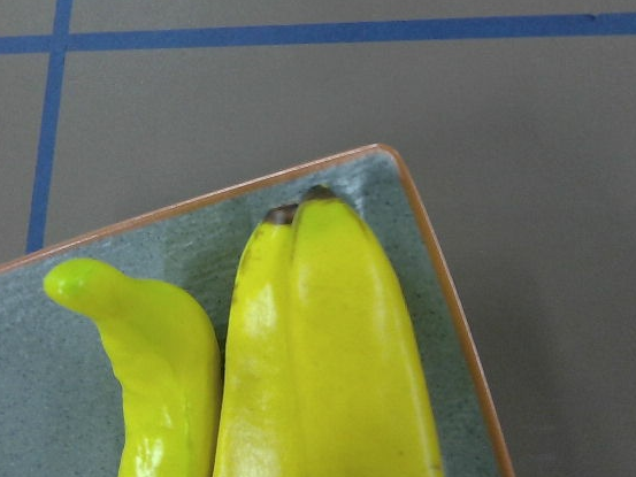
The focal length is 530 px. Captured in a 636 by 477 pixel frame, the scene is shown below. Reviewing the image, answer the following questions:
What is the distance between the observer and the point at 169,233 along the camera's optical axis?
0.207 m

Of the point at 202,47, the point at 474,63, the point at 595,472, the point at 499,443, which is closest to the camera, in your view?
the point at 499,443

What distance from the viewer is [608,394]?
0.711 ft

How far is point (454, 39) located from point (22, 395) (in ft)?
0.800

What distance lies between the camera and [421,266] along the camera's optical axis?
0.179 metres

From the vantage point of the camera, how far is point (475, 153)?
239 mm

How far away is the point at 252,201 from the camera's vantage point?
0.198m

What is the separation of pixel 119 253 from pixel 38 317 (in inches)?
1.83

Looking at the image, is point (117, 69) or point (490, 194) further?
point (117, 69)

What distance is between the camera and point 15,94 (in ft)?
0.991

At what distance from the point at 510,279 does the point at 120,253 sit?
163 millimetres

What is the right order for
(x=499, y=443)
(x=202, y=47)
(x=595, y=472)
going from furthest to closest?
1. (x=202, y=47)
2. (x=595, y=472)
3. (x=499, y=443)

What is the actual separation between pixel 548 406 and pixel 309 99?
17.6 centimetres

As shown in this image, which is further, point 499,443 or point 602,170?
point 602,170

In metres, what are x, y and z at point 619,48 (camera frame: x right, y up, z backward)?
(0.131, 0.083, -0.228)

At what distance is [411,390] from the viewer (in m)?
0.130

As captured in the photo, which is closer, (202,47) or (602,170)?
(602,170)

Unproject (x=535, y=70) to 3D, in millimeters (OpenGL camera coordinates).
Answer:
(97, 75, -236)

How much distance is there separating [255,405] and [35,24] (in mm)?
265

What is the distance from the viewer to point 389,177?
0.180 m

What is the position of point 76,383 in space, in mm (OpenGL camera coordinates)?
(-100, -60, -225)

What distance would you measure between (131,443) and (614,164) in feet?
0.725

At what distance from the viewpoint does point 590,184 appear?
0.742ft
